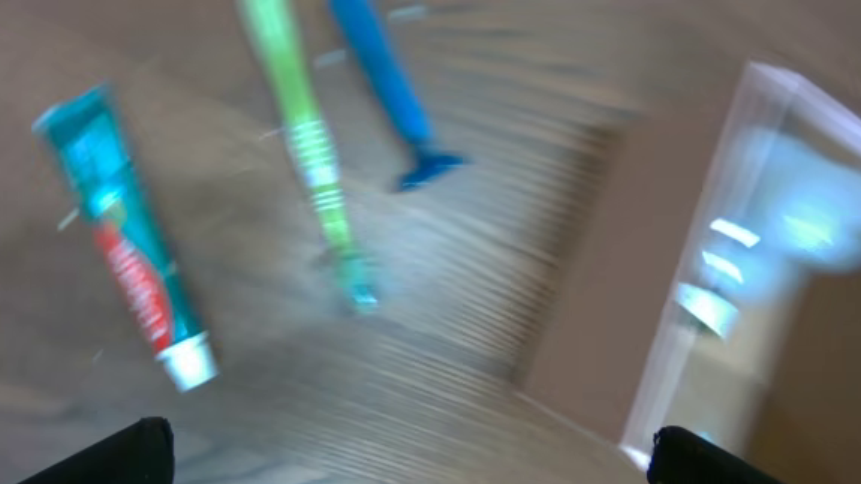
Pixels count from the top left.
Teleop check — nudging the hand 6.5 cm forward, would it still be short of the teal-and-red toothpaste tube @ x=126, y=246? yep
Relative to the hand, does the green toothbrush @ x=303, y=135 fall on the left or right? left
Please report the distance between the fingertips and the blue razor @ x=391, y=90. I need it in centimeters. Just the number. 22.8
What depth would a depth sensor at the camera report for the green toothbrush @ x=303, y=135? I need it in centimeters. Just the number. 26.4
My fingers vs the teal-and-red toothpaste tube @ x=126, y=246: how far apart, left to right? I need it in centimeters. 13.5 left
Looking at the wrist camera feed, what's the up/down separation between the green toothbrush @ x=303, y=135 and the gripper's pointing line? I need it in centimeters. 2.2 up
